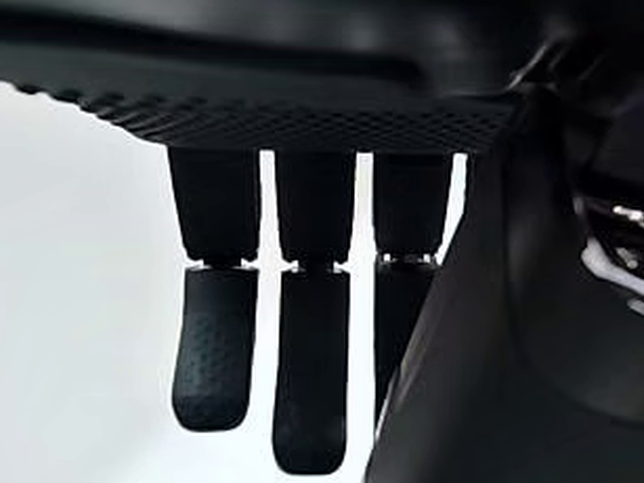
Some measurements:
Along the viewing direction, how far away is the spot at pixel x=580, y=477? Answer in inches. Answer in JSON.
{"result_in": 2.3}

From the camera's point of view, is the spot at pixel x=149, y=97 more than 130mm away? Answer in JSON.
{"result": false}

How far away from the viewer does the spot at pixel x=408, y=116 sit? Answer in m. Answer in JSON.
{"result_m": 0.075}

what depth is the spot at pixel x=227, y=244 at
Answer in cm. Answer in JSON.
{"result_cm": 13.6}

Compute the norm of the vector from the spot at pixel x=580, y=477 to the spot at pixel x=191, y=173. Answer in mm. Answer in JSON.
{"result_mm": 91}

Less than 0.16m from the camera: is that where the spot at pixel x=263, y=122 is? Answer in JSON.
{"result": true}

